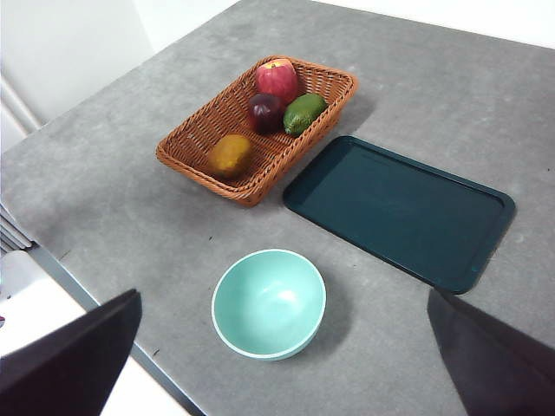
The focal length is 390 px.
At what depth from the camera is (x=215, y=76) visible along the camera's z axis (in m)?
0.779

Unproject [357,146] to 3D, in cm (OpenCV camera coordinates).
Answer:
(11.1, -9.1, 59.2)

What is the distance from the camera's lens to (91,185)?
0.629 m

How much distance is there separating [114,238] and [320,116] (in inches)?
13.32

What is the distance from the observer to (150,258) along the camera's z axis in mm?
522

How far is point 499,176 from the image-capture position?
0.523 metres

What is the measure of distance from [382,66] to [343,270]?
1.415 feet

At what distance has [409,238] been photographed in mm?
479

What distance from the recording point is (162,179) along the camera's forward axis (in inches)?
24.19

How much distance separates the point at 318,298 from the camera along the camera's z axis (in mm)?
409

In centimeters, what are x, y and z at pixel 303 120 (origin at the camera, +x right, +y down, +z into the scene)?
(2.9, -12.8, 57.6)

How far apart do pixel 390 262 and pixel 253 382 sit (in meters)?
0.204

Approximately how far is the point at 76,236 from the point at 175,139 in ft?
0.651

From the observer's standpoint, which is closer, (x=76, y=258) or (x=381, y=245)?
(x=381, y=245)

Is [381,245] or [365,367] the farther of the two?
[381,245]

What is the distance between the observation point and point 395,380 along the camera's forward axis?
1.267 feet

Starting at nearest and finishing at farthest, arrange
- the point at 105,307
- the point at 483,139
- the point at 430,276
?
the point at 105,307, the point at 430,276, the point at 483,139

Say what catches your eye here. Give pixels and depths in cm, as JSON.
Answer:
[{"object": "green fruit", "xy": [304, 113], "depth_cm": 57.6}, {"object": "dark purple fruit", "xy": [264, 111], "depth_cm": 58.9}, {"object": "wicker basket", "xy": [195, 139], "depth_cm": 60.7}, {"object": "black rectangular tray", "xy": [399, 208], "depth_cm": 51.0}, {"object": "red apple", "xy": [277, 80], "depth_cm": 61.8}, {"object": "golden fruit", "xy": [230, 155], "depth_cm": 55.0}]
